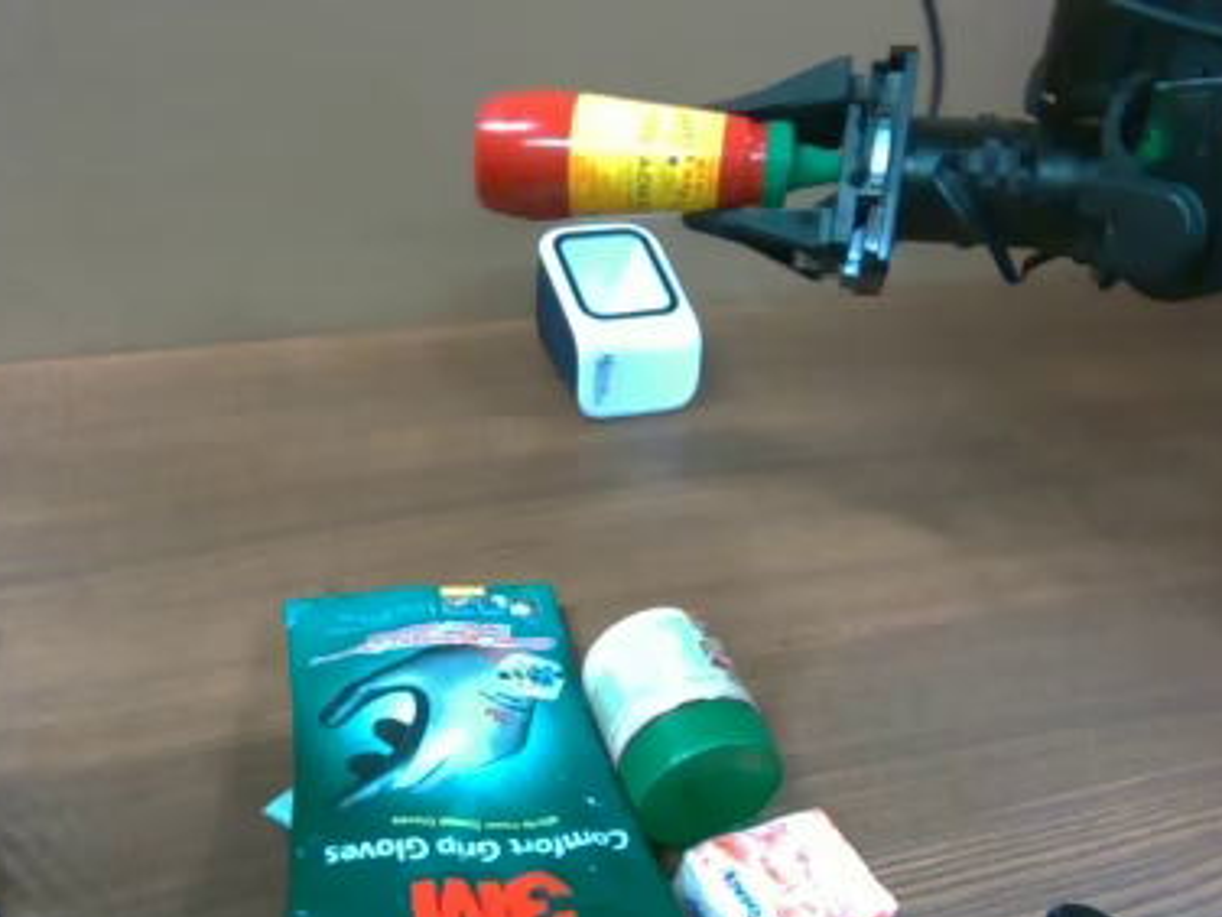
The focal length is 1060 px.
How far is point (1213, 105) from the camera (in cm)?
42.3
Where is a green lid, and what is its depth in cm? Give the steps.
Location: (703, 752)
Edge pixels: (633, 798), (771, 741)
Size in the image = sqrt((771 - 633)^2 + (798 - 741)^2) = 149 px
Real size ≈ 6.0 cm
Depth = focal length * real size / size in the image = 1060 * 6.0 / 149 = 42.7 cm
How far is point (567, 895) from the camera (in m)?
0.373
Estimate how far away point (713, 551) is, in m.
0.611
